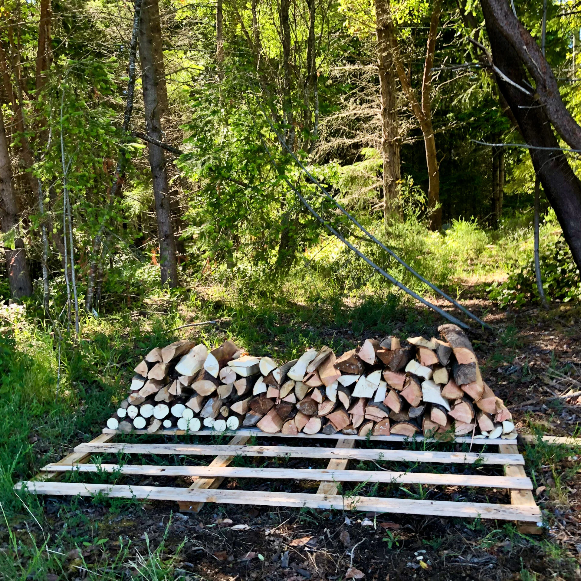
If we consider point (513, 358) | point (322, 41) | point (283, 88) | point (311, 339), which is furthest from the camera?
point (322, 41)

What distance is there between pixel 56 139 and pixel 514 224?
11.2 m

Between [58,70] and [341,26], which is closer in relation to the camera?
[58,70]

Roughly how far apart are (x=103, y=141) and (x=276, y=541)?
486cm

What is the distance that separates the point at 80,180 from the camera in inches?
229

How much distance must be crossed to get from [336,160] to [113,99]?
139 inches

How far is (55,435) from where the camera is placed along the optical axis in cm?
409

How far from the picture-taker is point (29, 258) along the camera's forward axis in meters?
7.86

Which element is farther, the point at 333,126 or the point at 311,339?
the point at 333,126

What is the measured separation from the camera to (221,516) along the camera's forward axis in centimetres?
303

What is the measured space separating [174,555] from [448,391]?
2.05 m

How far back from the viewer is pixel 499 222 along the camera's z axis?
46.4 ft

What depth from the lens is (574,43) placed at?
6.88 m

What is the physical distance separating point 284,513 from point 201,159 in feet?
15.1

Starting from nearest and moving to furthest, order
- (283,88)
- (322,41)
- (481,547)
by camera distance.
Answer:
(481,547) → (283,88) → (322,41)

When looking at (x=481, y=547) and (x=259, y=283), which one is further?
(x=259, y=283)

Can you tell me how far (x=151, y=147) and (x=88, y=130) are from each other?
1586mm

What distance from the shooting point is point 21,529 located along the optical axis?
2.90m

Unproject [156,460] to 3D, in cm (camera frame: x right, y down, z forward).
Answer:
(-96, 121, 366)

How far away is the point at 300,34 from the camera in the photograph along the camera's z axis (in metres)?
8.93

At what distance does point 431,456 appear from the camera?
330cm

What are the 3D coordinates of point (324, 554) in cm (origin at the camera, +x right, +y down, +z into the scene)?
(17, 135, 262)

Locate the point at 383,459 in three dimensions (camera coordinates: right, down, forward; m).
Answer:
(0.62, 1.11, 3.38)
